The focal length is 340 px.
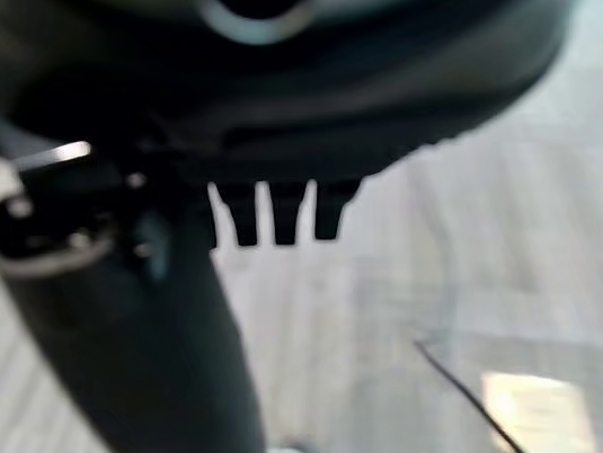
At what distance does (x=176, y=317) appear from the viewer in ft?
0.232

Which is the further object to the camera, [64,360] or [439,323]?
[439,323]

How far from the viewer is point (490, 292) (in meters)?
0.663

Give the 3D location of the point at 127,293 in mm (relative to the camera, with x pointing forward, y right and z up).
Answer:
(62, -33, -13)

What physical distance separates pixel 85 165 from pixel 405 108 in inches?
2.17

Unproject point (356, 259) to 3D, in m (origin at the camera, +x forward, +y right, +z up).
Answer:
(0.730, 0.116, -0.072)

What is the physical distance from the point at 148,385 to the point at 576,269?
81.1 centimetres

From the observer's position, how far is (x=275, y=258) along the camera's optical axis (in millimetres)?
754

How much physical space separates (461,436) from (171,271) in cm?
63.9

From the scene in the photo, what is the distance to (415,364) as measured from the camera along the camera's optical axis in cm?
60.6

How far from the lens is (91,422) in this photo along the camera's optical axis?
0.075 meters

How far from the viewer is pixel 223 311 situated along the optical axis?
0.087m

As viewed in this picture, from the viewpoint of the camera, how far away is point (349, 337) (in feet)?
2.111

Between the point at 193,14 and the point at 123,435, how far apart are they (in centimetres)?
8.9

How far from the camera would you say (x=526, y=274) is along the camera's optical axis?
0.673 m

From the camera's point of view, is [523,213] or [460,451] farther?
[523,213]

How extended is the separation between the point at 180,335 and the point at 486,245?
0.761m

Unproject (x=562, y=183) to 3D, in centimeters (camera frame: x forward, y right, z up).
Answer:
(78.3, 56.3, 9.1)

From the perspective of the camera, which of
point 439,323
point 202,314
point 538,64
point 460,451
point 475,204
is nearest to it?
point 538,64

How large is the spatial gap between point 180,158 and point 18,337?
964mm

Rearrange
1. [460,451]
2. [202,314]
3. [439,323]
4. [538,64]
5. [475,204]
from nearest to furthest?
1. [538,64]
2. [202,314]
3. [460,451]
4. [439,323]
5. [475,204]

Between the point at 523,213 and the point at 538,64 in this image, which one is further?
the point at 523,213

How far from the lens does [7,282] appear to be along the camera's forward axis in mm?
57
